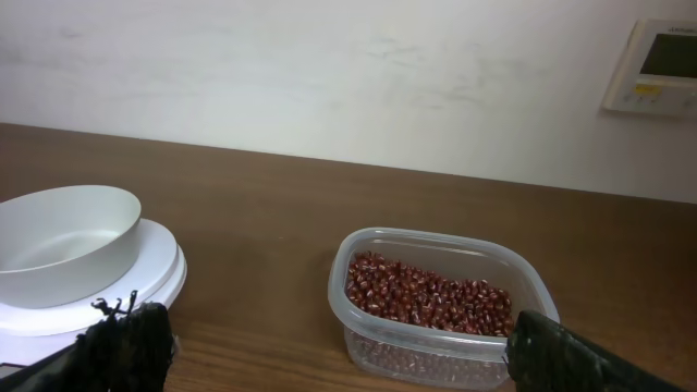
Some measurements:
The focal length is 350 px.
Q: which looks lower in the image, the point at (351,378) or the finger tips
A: the point at (351,378)
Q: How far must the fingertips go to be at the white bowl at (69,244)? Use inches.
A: 13.2 in
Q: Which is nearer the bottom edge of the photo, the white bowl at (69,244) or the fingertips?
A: the fingertips
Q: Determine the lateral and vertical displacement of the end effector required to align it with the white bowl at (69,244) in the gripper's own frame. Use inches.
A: 9.9 in to the left / 4.0 in down
